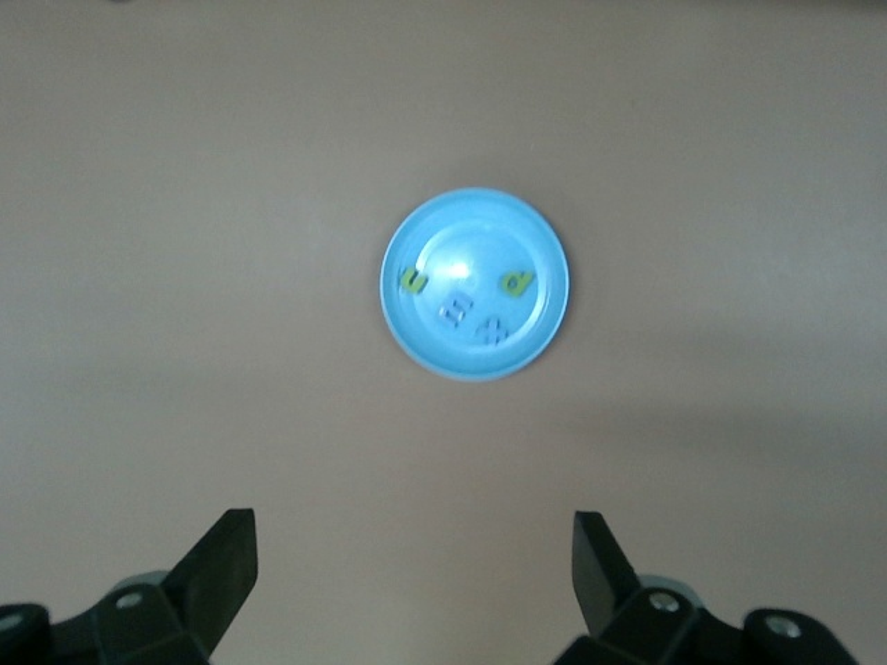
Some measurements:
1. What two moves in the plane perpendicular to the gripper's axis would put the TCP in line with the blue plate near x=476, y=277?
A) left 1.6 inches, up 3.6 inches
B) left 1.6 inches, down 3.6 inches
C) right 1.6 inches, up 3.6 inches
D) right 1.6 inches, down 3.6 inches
C
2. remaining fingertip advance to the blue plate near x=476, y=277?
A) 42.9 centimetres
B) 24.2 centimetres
A
